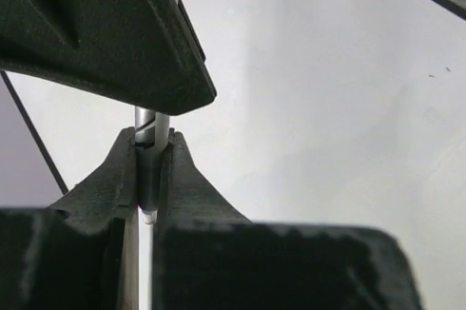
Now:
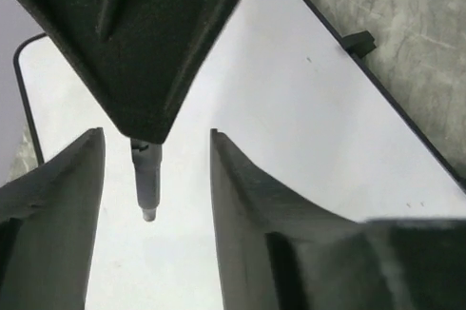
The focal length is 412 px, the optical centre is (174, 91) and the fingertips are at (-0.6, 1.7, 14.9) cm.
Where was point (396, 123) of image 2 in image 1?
out of view
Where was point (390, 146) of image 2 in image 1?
[394, 18]
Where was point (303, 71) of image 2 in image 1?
out of view
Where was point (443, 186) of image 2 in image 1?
out of view
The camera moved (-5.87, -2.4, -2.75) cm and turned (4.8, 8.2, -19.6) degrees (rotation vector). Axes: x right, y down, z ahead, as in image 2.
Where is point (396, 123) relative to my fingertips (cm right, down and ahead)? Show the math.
Same point in image 1: out of view, so can't triangulate
Depth by eye ≈ 33.8 cm
Right of the camera = (x - centre x) × depth / focal length = (396 - 174) × 33.8 / 412 = 18.2 cm
Down from the camera = (y - centre y) × depth / focal length = (123 - 91) × 33.8 / 412 = 2.6 cm
Offset = (right, down, depth) - fingertips = (18.2, 2.6, 33.8) - (-0.6, 1.7, 14.9) = (18.8, 0.9, 18.9) cm
Between the fingers? no
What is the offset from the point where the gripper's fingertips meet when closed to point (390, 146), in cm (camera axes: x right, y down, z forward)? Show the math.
Same point in image 1: (394, 18)
Lens distortion: small
Without the rotation = (394, 18) rotated by (-4.8, -8.2, 19.6) degrees = (328, 119)
Shift in x = 328 - 390 = -62 px
Pixels from centre = 328 - 174 = 154 px
Depth = (focal length × move right - pixels from centre × move ahead) / shift = (412 × (-5.87) - 154 × (-2.75)) / (-62) = (-2418.44 - (-423.5)) / (-62) = -1994.94 / (-62) = 32.2 cm
Right of the camera = (x - centre x) × depth / focal length = (390 - 174) × 32.2 / 412 = 16.9 cm
Down from the camera = (y - centre y) × depth / focal length = (146 - 91) × 32.2 / 412 = 4.3 cm
Offset = (right, down, depth) - fingertips = (16.9, 4.3, 32.2) - (-0.6, 1.7, 14.9) = (17.5, 2.6, 17.3) cm
Between the fingers? no
